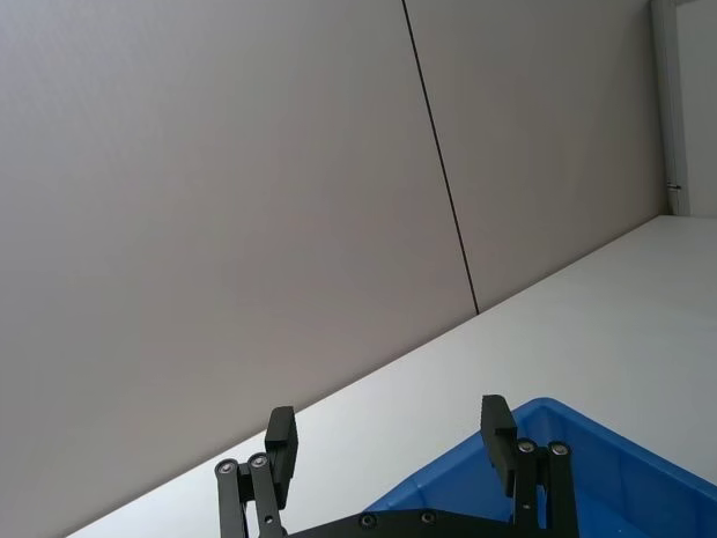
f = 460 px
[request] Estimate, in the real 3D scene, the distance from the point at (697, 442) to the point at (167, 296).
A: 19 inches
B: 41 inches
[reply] A
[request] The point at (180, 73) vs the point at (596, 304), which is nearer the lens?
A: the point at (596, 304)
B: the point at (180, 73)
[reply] B
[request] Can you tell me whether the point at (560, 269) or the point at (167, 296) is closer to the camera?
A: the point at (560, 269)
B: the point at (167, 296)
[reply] B
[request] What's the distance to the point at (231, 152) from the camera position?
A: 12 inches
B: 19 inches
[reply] B
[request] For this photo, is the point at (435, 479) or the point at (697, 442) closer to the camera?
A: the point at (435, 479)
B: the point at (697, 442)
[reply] A
